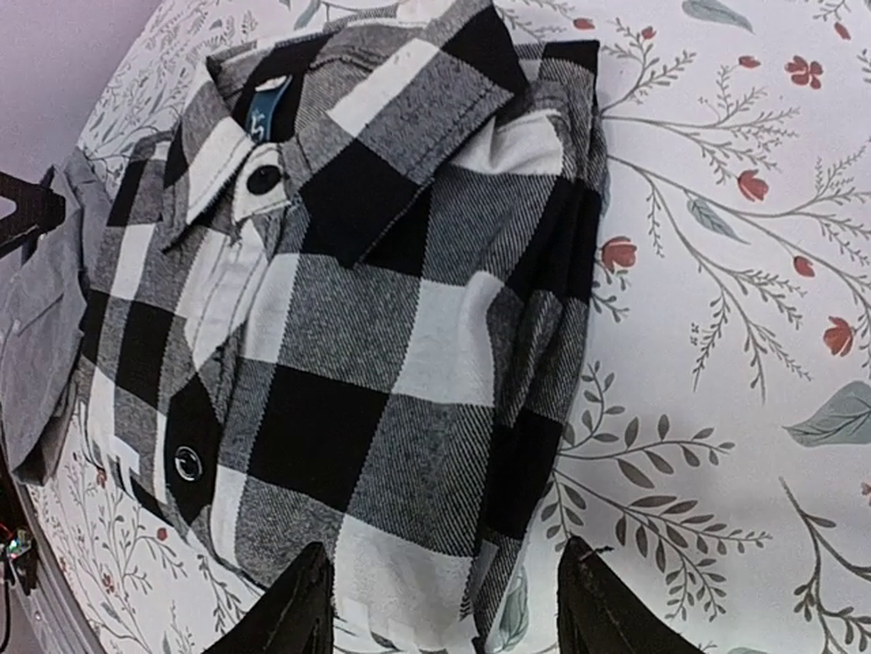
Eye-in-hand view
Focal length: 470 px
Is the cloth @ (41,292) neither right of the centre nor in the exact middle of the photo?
yes

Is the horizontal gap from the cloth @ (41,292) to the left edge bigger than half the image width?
no

